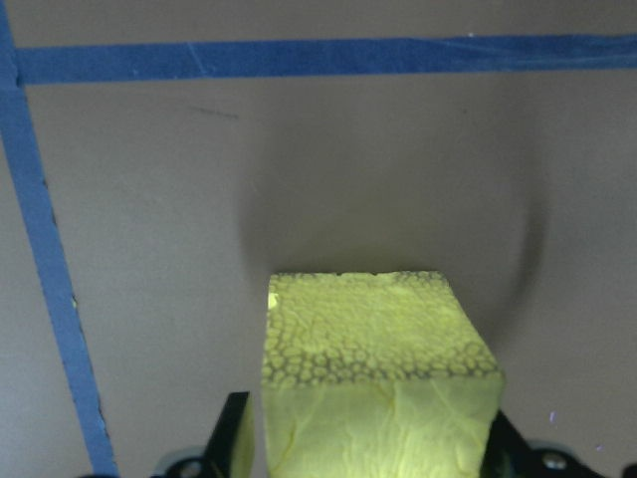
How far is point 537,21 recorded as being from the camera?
133 mm

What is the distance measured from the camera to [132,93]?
135 millimetres

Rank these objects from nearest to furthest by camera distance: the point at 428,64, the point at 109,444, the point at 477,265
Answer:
the point at 428,64
the point at 477,265
the point at 109,444

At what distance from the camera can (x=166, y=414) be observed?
0.181 metres

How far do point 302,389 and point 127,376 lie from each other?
3.81 inches

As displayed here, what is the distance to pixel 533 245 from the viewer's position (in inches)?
6.32

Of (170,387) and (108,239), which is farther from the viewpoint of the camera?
(170,387)

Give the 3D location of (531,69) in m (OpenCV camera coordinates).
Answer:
(0.063, -0.051, 0.138)

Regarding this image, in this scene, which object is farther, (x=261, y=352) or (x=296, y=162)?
(x=261, y=352)

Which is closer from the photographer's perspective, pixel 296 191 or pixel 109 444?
pixel 296 191

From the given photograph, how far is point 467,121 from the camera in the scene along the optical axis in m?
0.143

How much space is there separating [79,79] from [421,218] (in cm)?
11.3

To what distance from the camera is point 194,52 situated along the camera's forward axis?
0.132 m

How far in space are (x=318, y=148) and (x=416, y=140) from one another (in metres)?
0.031

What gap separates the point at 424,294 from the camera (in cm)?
14.6

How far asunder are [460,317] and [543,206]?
0.053 m

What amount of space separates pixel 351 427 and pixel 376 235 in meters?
0.066

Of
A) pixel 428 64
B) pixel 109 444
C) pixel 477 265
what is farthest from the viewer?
pixel 109 444

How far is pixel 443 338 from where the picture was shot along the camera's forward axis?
0.123m

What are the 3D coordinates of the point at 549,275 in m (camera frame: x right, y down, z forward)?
(0.082, 0.013, 0.165)

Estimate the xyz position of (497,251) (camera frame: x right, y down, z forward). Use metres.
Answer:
(0.061, 0.005, 0.161)

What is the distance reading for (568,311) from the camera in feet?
0.563

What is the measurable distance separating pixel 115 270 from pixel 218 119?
63 mm
